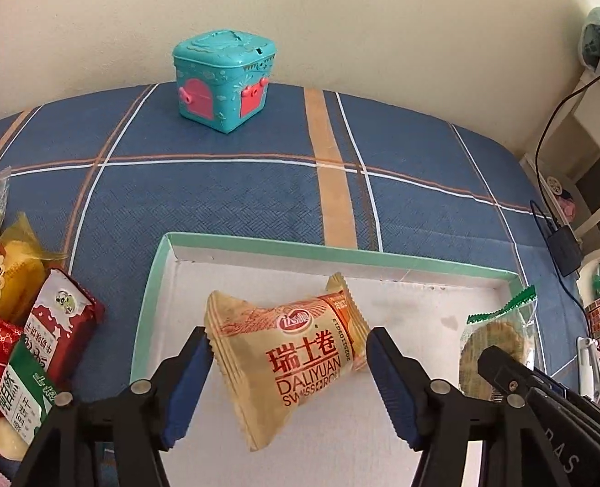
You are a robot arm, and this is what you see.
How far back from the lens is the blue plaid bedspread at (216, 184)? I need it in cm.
20.7 cm.
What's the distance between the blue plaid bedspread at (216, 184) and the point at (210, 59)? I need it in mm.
106 mm.
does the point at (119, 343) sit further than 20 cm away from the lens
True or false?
False.
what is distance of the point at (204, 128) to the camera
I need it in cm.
24.4 cm.
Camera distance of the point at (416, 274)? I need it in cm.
19.2 cm.
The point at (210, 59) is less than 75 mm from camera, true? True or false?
False.
